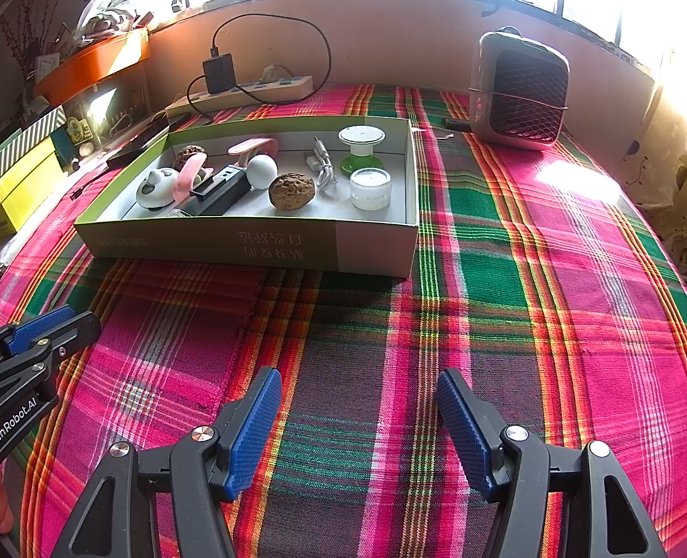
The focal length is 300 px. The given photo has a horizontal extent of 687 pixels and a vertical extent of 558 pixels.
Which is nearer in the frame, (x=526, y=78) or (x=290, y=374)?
(x=290, y=374)

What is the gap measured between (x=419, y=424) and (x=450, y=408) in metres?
0.02

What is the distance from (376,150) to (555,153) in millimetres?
251

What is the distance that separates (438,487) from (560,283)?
14.0cm

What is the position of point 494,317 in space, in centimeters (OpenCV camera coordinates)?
(7.7, 1.9, 14.0)

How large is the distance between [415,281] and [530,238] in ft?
0.31

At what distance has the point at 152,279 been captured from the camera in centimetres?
16.7

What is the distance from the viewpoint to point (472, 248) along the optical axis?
0.17m

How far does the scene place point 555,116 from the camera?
0.24 meters

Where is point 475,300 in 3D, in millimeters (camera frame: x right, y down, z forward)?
(68, 10, 147)

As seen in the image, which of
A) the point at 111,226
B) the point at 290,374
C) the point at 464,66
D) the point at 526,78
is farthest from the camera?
the point at 464,66

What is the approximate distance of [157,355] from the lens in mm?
132

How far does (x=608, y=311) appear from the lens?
0.449 feet

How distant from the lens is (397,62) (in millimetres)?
429

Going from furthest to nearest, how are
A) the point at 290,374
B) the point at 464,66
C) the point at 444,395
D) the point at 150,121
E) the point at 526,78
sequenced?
the point at 150,121
the point at 464,66
the point at 526,78
the point at 290,374
the point at 444,395

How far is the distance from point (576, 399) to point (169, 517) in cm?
19.1

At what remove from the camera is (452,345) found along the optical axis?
0.13 meters

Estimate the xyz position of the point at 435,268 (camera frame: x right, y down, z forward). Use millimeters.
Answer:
(51, -6, 164)

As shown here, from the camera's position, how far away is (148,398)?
116 millimetres

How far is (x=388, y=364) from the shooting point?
0.418 ft

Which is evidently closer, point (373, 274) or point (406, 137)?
point (373, 274)

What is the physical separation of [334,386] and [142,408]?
9.5cm

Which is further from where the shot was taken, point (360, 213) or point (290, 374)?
point (360, 213)
